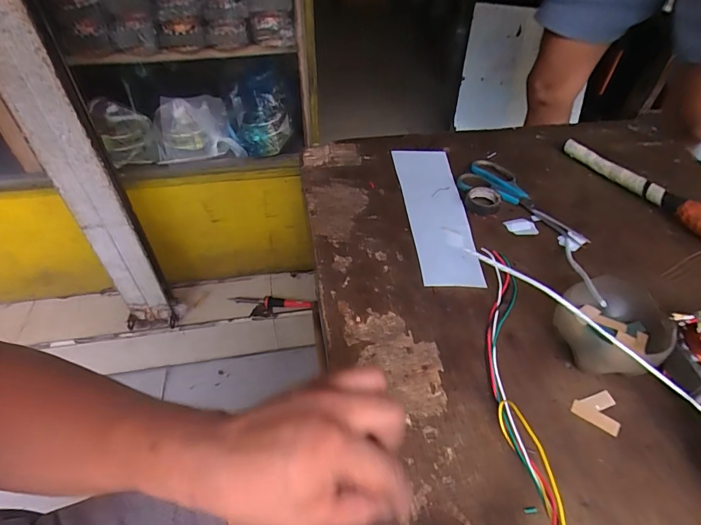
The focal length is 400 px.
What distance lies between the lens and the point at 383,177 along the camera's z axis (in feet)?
1.991

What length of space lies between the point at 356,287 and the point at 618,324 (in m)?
0.266

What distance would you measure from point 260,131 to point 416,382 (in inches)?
26.60

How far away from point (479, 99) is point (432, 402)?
3.944ft

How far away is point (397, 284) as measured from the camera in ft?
1.498

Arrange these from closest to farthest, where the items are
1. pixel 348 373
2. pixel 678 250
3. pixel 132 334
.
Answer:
pixel 348 373
pixel 678 250
pixel 132 334

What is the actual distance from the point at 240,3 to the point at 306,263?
0.616 metres

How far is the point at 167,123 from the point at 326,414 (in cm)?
80.4

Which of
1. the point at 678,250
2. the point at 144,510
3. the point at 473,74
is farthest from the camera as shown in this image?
the point at 473,74

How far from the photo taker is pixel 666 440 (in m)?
0.335

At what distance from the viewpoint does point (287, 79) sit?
84.9 cm

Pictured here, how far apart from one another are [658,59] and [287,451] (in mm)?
1459

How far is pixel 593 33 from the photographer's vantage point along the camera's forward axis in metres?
0.790

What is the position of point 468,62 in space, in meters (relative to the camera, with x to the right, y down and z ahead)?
(0.364, -0.619, 1.236)

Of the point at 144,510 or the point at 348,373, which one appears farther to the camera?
the point at 144,510

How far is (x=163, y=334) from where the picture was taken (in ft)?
3.309

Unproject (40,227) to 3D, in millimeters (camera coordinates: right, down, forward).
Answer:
(-716, -80, 925)

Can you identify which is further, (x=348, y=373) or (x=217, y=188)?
(x=217, y=188)

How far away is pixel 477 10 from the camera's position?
117.0 centimetres

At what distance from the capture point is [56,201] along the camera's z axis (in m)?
0.864

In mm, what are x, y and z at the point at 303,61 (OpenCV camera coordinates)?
(-85, -361, 718)

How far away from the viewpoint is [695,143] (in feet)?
2.573

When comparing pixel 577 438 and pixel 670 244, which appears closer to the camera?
pixel 577 438
